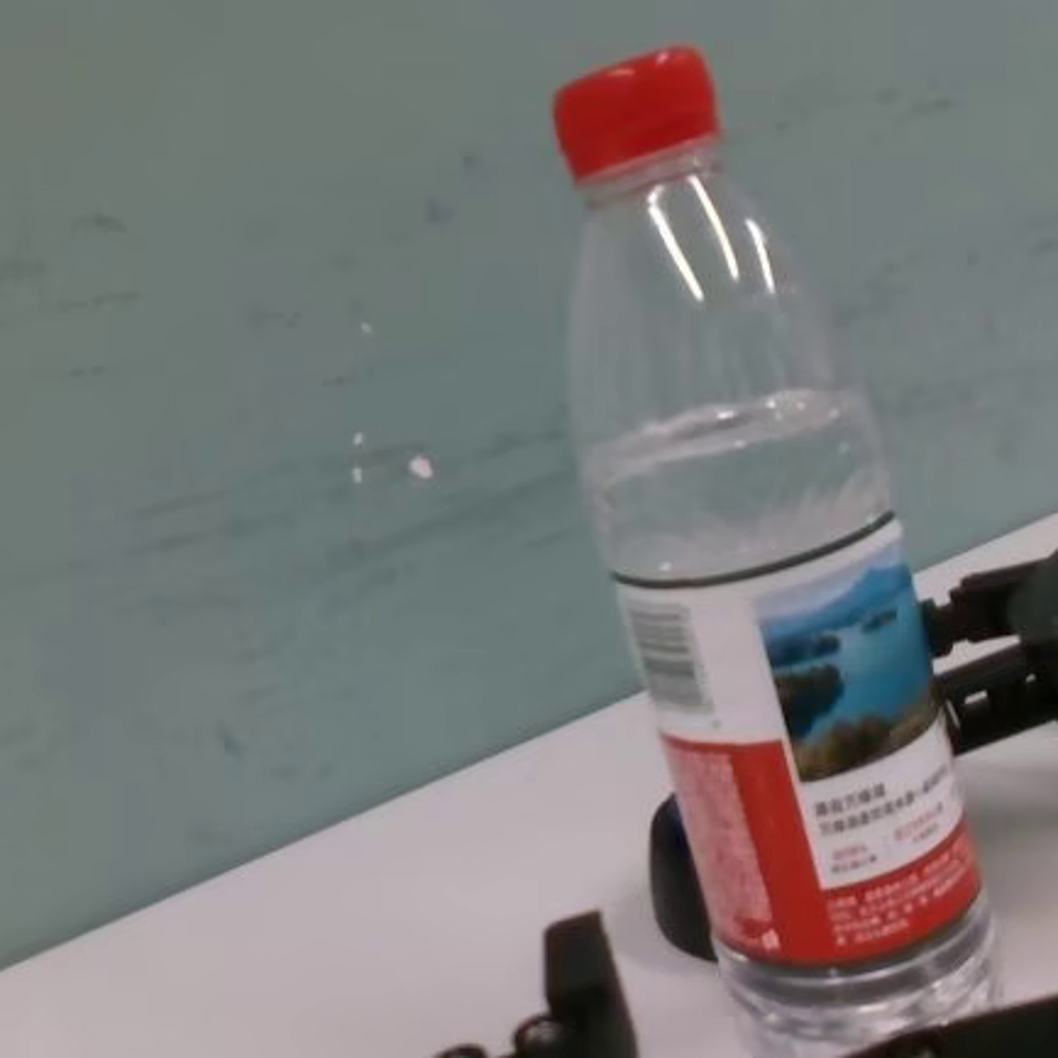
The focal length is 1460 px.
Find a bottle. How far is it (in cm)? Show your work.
Pixel: (736, 482)
Edge pixels: (618, 589), (892, 516)
Apparent size = √((892 − 618)² + (589 − 516)²) = 284 px
Physical size ≈ 5.8 cm
Depth = focal length × physical size / apparent size = 1460 × 5.8 / 284 = 29.8 cm
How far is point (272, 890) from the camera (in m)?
0.533
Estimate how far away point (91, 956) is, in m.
0.519
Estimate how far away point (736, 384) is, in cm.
29.0
